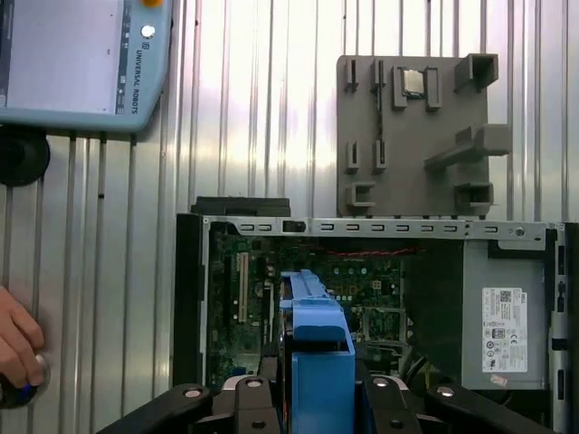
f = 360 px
How far does the point at column 59, row 368 lie from the point of view of this shot?
[1] 304 mm
[2] 715 mm
[3] 198 mm
[4] 466 mm
Answer: [4] 466 mm
Would you say the point at column 485, row 145 lies more than 180 mm from where the camera is?
[1] Yes
[2] No
Answer: [1] Yes
Along the viewing direction, how far away is the point at column 235, row 34?
[1] 489 mm
[2] 296 mm
[3] 810 mm
Answer: [1] 489 mm
depth of the point at column 522, row 231
[1] 504 mm
[2] 320 mm
[3] 203 mm
[4] 129 mm
Answer: [2] 320 mm
